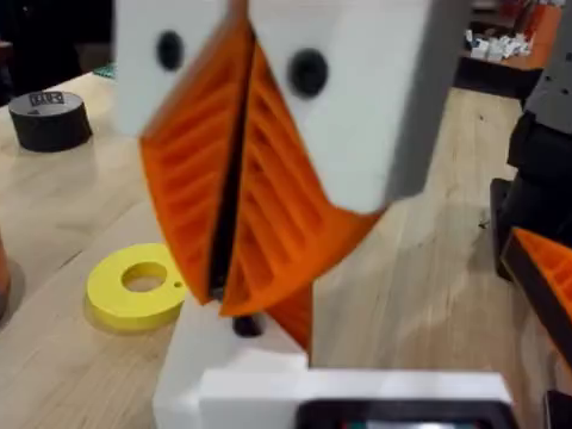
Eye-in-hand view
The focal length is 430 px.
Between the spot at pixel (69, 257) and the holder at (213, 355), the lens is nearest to the holder at (213, 355).
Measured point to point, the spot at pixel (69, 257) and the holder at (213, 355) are 33.8 cm apart.
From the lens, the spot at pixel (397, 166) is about 10.6 cm away.
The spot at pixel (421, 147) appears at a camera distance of 11.4 cm.
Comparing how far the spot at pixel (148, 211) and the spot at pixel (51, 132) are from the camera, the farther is the spot at pixel (51, 132).
